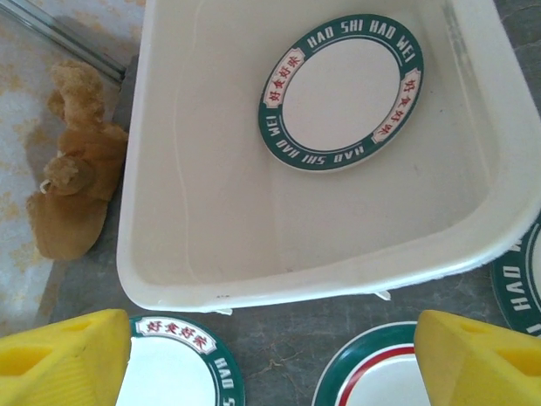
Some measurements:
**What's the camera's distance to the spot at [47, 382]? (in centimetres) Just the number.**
6.2

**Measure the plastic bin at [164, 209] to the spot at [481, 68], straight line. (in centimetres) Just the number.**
20.7

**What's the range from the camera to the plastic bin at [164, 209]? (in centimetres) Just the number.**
25.0

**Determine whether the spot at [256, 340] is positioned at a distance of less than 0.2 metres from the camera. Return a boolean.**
False

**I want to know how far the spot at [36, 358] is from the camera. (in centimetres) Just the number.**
7.2

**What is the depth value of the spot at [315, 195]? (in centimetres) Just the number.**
35.1

